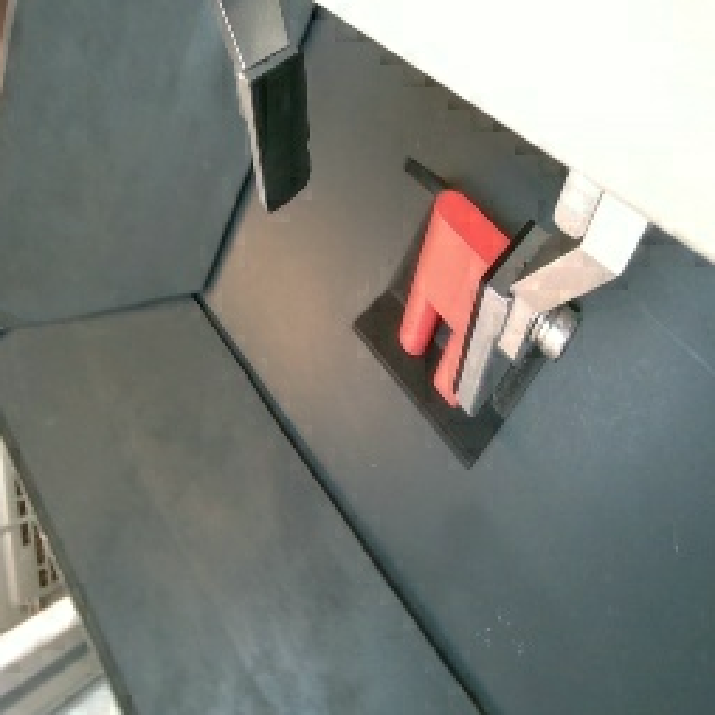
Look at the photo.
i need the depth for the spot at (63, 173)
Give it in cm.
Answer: 40.5 centimetres
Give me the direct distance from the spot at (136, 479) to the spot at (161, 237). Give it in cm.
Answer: 18.1 centimetres
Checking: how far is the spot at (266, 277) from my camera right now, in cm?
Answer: 43.1 centimetres
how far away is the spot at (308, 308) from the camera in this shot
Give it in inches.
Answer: 16.1 inches
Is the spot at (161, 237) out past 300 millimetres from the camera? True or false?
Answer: true
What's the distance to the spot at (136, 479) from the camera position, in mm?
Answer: 403 millimetres
